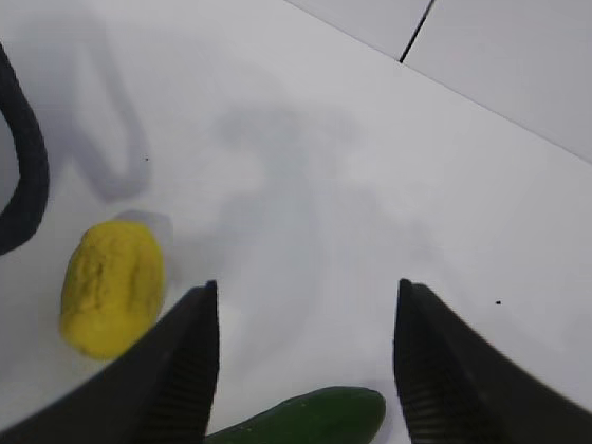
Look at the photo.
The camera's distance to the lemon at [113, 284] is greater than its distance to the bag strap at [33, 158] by 0.049 metres.
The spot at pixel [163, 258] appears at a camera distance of 0.302 metres.
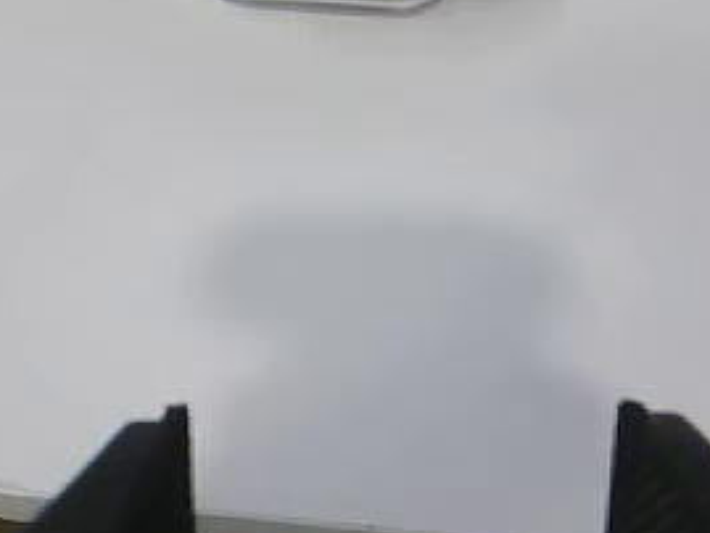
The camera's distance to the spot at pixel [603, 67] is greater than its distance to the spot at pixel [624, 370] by 0.062 metres.
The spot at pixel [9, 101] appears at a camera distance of 0.401 metres.
